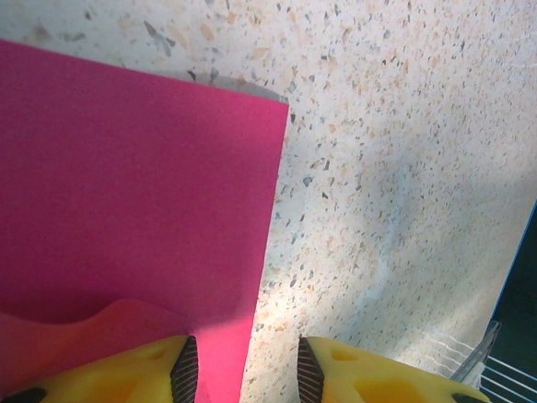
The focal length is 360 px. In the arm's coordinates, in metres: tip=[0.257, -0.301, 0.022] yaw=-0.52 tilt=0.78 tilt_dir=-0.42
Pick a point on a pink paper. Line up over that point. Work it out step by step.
Pink paper: pixel (111, 189)
Spot straight below the gripper: (220, 333)
Offset right in the image ≈ -0.025 m
Offset up in the image ≈ 0.048 m
Image right, in the arm's axes = (cos(yaw), sin(yaw)) = (cos(-0.52), sin(-0.52)) = (0.868, -0.497)
Image up, in the arm's axes = (-sin(yaw), cos(yaw)) = (0.497, 0.868)
Move = offset right × image right + offset up × image up = -0.025 × (0.868, -0.497) + 0.048 × (0.497, 0.868) = (0.002, 0.054) m
Target = tip + move = (0.257, -0.301) + (0.002, 0.054) = (0.259, -0.247) m
Distance to move = √(0.002² + 0.054²) = 0.054 m
Lined up before the move (within 0.02 m)? 0.054 ≥ 0.02, so no
